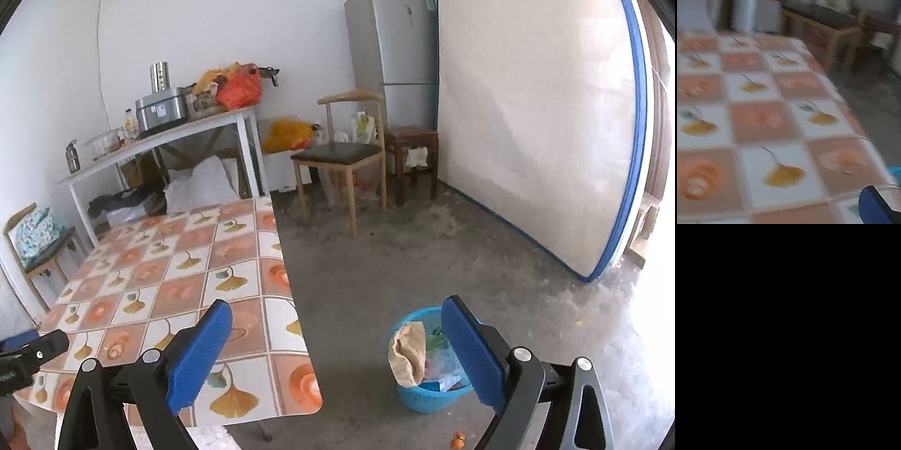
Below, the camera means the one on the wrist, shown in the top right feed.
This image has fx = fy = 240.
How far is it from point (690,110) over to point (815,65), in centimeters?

32.4 cm

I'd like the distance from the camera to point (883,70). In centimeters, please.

175.5 cm

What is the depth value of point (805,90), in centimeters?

45.0 cm

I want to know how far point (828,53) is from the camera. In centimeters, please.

126.6 cm

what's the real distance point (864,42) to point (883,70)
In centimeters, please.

35.7 cm

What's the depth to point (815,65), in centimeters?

55.8 cm

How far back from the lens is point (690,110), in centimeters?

34.5 cm

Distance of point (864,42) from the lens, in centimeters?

152.1 cm

